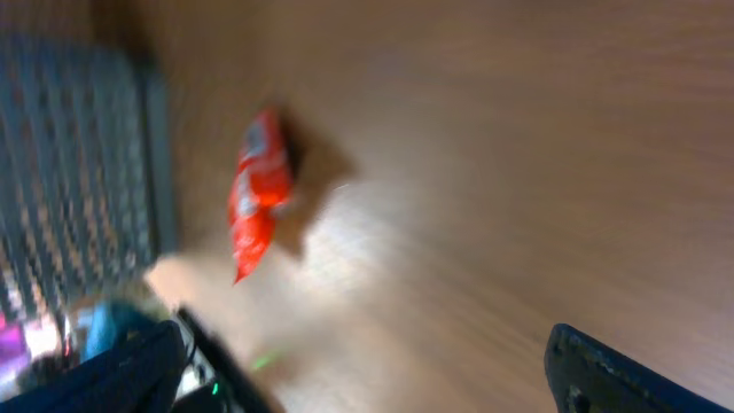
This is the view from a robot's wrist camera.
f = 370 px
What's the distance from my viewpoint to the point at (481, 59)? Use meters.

about 0.227 m

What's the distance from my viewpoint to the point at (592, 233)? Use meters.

about 0.202 m

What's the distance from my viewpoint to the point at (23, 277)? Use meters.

about 0.496 m

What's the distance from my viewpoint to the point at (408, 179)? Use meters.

about 0.281 m

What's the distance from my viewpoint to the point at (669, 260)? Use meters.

about 0.181 m

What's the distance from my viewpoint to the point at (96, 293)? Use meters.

about 0.572 m

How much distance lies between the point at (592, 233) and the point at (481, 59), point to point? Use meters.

about 0.120 m

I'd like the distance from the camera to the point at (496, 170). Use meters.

about 0.233 m

